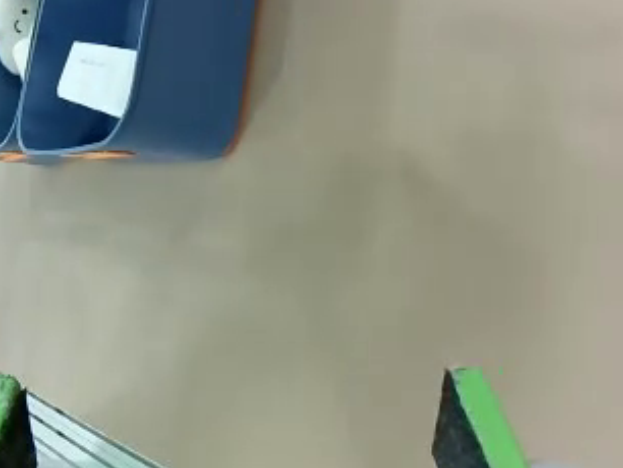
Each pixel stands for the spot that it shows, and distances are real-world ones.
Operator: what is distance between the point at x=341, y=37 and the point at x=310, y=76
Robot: 0.034 m
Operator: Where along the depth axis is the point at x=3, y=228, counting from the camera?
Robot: 0.838 m
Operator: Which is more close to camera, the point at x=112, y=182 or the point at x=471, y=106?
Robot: The point at x=471, y=106
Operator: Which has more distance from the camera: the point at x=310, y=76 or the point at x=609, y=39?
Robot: The point at x=310, y=76
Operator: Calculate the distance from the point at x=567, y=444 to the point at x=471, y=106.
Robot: 0.177 m
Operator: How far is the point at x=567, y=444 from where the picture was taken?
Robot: 0.312 m
